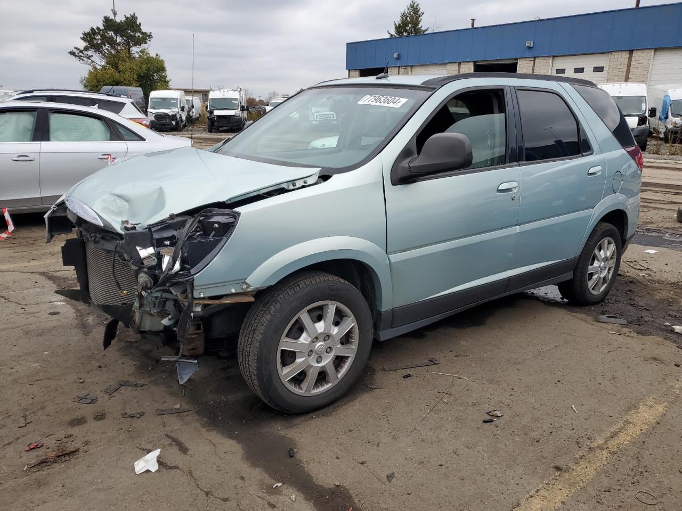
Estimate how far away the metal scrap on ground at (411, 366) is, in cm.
373.2
